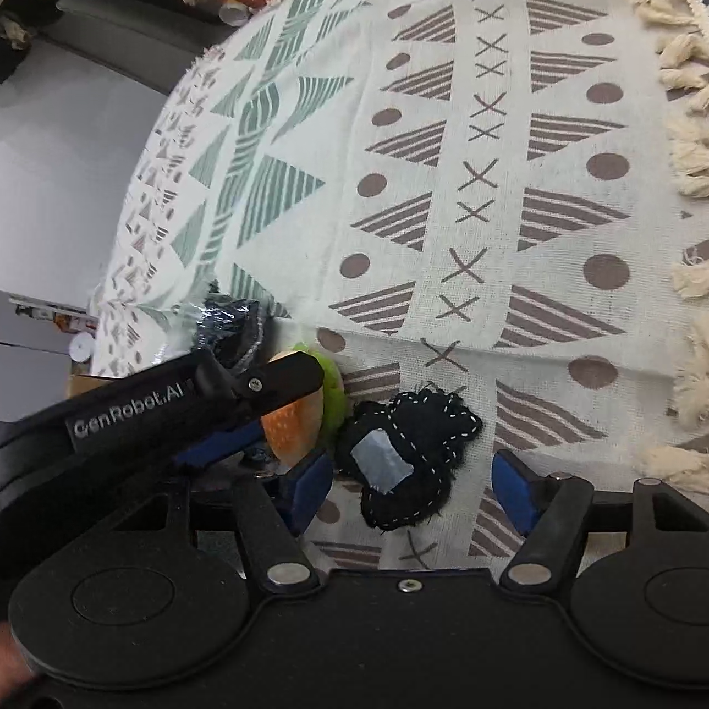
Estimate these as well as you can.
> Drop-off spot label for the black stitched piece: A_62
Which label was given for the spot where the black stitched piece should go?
A_62
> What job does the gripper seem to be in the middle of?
It seems to be picking up or putting down small items on a cloth-covered surface.
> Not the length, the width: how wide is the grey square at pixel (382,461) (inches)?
0.9 inches
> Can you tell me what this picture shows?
Black gripper jaws with blue pads reach over a patterned, fringed cloth where a black stitched fabric piece lies near an orange and green object and something dark in clear plastic.
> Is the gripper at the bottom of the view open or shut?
The gripper is open.
